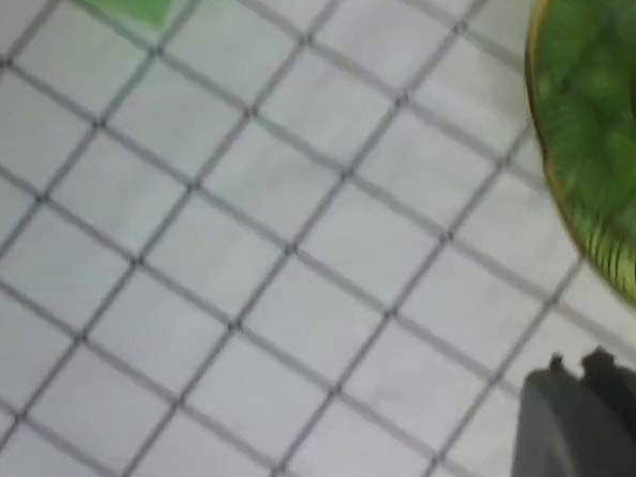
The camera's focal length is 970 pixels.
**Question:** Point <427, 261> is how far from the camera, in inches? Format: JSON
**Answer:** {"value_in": 15.4}

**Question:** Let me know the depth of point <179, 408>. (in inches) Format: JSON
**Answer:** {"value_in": 14.9}

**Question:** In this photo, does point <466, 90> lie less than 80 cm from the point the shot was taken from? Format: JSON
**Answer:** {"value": true}

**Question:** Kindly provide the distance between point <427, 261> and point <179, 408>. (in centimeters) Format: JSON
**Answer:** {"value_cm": 11.3}

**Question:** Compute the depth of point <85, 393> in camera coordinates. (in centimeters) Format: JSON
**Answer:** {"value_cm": 37.6}

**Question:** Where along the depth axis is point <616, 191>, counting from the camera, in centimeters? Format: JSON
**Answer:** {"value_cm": 37.0}

